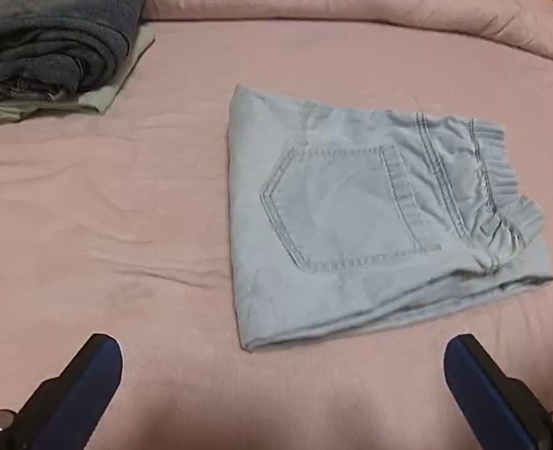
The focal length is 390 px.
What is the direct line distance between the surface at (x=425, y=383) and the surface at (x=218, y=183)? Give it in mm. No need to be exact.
Approximately 198 mm.
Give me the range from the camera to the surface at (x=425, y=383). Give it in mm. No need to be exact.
Somewhere near 198 mm.
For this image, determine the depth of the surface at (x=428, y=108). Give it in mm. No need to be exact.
Approximately 360 mm.
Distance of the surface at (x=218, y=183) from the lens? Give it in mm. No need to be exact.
That's 287 mm.
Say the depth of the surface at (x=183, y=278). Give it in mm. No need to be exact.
Roughly 236 mm from the viewpoint.
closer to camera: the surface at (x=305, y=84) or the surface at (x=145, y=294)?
The surface at (x=145, y=294) is the nearer one.
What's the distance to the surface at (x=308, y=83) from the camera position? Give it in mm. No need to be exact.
That's 376 mm.
